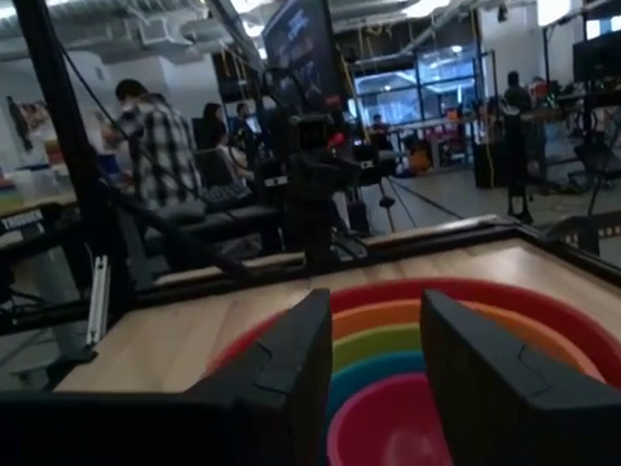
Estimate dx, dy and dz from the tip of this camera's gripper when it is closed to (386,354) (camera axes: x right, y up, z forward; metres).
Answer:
(0.043, -0.076, 0.218)

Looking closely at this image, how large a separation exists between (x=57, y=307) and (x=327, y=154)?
23.62 inches

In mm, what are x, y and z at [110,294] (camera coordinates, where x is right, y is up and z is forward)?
(-345, -106, 742)

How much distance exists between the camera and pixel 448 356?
0.281ft

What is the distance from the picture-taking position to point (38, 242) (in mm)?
796

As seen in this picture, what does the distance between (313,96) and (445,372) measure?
48.10 inches

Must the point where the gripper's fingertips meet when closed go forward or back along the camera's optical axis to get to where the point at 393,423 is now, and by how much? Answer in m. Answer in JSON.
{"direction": "forward", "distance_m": 0.184}

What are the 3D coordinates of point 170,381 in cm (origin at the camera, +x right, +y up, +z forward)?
(-16.5, -17.4, 50.1)

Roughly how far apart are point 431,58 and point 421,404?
5.414m

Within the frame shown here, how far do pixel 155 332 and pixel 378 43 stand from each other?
17.176 feet

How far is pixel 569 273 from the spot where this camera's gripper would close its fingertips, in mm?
574

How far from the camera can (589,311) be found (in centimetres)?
46.1

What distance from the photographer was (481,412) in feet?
0.232

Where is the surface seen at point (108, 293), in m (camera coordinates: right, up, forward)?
(-0.337, -0.101, 0.716)

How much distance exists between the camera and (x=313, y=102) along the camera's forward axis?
123.7 cm

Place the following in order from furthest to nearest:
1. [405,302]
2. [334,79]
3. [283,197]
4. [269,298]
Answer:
[334,79]
[269,298]
[283,197]
[405,302]

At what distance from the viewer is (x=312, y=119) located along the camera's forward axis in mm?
600

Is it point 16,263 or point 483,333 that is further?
point 16,263

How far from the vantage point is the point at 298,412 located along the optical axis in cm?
6.8

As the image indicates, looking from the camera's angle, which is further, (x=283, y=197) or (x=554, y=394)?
(x=283, y=197)

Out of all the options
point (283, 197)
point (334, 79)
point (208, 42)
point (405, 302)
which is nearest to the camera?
point (405, 302)

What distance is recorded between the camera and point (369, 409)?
0.295 m

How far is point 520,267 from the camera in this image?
2.026ft

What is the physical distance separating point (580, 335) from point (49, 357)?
2.261 ft

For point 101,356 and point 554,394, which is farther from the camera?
point 101,356

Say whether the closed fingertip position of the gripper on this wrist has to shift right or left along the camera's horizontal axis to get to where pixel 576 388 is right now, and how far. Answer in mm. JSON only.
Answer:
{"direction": "right", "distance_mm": 21}

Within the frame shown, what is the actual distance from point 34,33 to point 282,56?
2.813 ft
